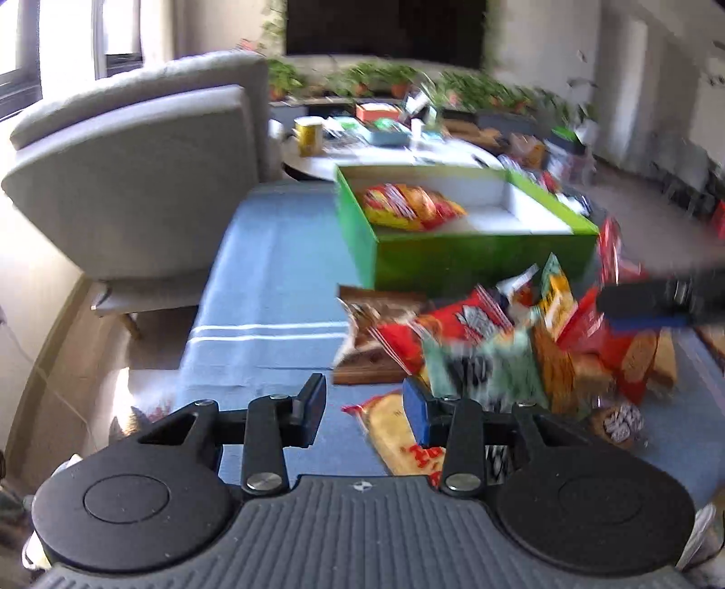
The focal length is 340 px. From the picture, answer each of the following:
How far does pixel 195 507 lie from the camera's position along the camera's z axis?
48 mm

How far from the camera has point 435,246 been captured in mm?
272

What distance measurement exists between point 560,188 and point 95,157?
4.324 ft

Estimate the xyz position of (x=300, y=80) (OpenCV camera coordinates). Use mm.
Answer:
(-439, -1571, 1984)

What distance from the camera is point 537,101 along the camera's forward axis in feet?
7.740

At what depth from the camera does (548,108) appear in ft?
7.853

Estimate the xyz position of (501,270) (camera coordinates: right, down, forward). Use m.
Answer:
(0.133, -0.032, 0.306)

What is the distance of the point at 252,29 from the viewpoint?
5.552 feet

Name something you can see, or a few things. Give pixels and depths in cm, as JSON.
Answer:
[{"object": "grey armchair", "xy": [150, 190], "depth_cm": 49.9}, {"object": "green box", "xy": [453, 258], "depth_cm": 28.4}, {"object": "yellow-and-red flat packet", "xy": [394, 435], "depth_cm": 18.4}]

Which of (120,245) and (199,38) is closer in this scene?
(120,245)

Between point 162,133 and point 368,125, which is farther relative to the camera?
point 368,125

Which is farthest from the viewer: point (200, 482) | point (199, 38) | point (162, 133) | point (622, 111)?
point (622, 111)

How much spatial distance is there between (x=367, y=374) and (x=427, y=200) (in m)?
0.249

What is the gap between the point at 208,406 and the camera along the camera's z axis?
92mm

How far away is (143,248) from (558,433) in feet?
2.623

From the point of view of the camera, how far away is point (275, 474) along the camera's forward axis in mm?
63

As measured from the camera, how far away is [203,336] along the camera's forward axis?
0.262 m

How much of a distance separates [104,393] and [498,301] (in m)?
0.986
